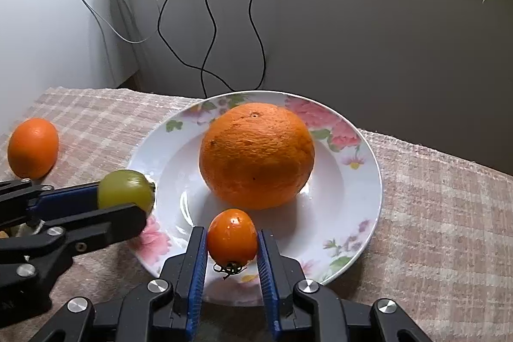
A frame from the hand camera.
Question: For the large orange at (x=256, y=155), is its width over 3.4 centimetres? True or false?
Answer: True.

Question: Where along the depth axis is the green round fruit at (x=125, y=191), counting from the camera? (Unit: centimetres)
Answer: 13.1

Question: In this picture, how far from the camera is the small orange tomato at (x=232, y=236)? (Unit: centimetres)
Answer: 11.1

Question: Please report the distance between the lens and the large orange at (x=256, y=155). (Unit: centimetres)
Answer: 13.8

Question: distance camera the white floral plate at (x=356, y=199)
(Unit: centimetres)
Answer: 15.2

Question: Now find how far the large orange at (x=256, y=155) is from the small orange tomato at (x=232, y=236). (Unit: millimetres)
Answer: 47

